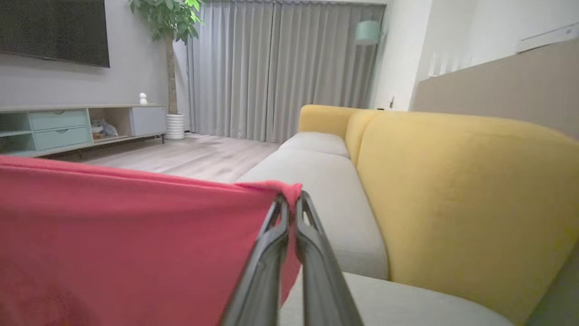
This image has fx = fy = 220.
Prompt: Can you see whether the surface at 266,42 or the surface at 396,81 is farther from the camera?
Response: the surface at 266,42

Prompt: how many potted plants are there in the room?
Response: just one

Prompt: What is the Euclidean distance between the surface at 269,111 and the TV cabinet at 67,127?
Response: 248 cm

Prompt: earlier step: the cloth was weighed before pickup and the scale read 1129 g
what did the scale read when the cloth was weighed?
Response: the scale read 1129 g.

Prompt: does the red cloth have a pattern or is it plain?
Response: plain, solid colour

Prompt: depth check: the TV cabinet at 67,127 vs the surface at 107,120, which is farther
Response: the surface at 107,120

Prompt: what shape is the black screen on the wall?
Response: rectangular

